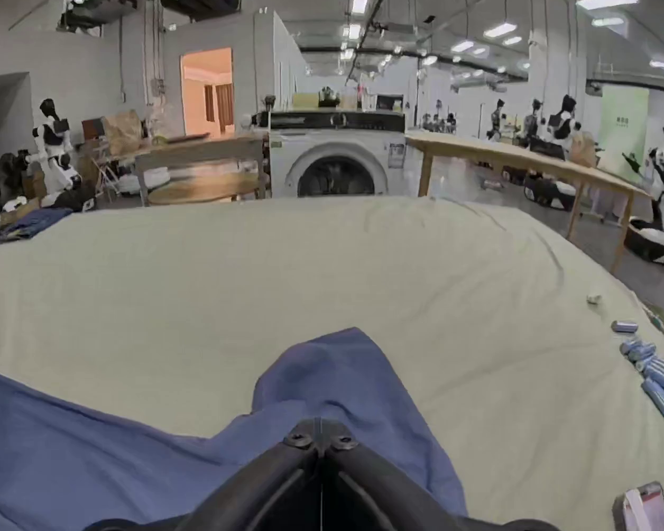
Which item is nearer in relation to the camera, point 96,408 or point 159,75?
point 96,408

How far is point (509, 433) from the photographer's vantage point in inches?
8.96

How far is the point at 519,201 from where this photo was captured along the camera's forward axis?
3.401 metres

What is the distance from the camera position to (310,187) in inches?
52.69

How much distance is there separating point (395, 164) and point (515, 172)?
163.87 inches

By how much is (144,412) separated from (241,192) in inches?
55.36

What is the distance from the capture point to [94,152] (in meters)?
3.390

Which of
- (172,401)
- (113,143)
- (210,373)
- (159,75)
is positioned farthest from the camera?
(159,75)

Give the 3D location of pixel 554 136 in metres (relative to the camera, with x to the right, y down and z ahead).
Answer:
(2.956, -1.778, 3.086)

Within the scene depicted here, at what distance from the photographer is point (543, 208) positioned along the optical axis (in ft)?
10.633

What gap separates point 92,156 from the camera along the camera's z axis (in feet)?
11.103

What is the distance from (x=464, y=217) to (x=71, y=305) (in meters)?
0.909

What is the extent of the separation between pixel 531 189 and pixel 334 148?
347.8cm

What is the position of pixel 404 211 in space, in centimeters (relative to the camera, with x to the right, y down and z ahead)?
(18.8, -14.2, 76.7)

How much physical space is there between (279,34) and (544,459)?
23.622 ft

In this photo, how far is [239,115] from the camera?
216.02 inches

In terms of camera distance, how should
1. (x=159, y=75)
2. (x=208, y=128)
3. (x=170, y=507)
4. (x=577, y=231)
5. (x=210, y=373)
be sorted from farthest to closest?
(x=208, y=128) > (x=159, y=75) > (x=577, y=231) > (x=210, y=373) > (x=170, y=507)

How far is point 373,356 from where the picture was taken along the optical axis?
0.970ft

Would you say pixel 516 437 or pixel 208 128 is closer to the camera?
pixel 516 437

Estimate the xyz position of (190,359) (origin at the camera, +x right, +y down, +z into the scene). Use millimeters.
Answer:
(-162, 106, 307)

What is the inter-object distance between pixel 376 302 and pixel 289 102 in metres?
7.543

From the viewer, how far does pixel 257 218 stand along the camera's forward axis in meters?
0.728

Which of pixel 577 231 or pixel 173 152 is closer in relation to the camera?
pixel 173 152
